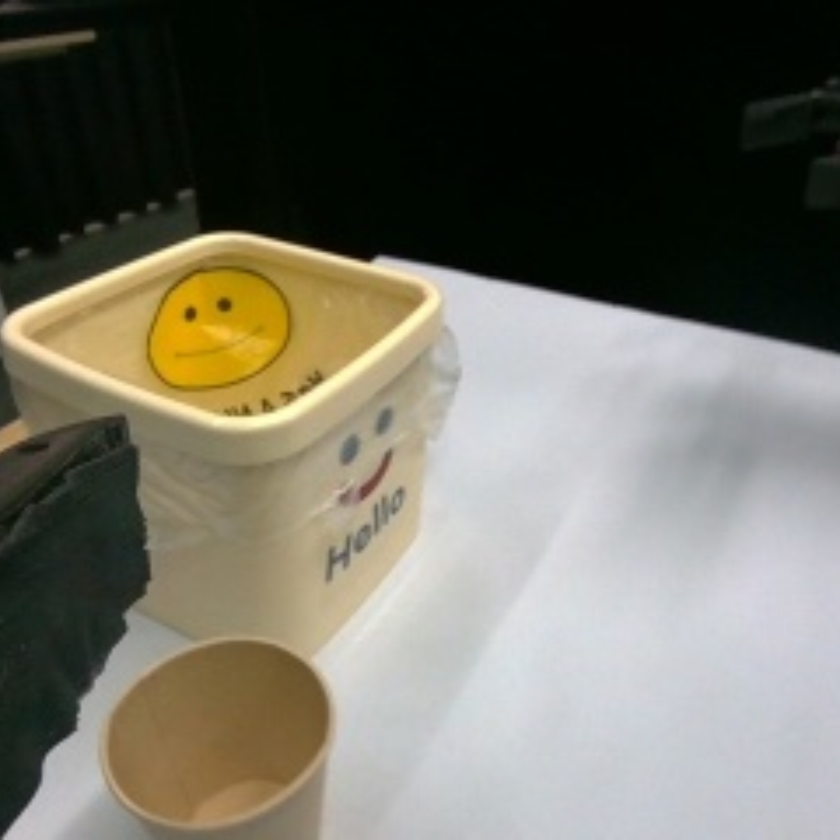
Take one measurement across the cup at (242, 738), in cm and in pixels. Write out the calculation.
Real size ≈ 7.7 cm
Edges: (103, 738), (330, 738)
Size in pixels = 330 − 103 = 227 px
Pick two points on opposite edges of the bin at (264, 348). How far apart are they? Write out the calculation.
Real size ≈ 21.1 cm
Edges: (161, 620), (259, 240)
Size in pixels = √((259 − 161)² + (620 − 240)²) = 392 px
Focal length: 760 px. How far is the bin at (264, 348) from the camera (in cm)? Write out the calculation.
Distance from the camera = focal length × real size ÷ size in pixels = 760 × 21.1 ÷ 392 = 40.9 cm
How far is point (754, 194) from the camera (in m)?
0.841
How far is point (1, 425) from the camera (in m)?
1.777
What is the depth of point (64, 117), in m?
2.415
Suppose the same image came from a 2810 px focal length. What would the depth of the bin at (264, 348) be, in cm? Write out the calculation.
Distance from the camera = focal length × real size ÷ size in pixels = 2810 × 21.1 ÷ 392 = 151.3 cm
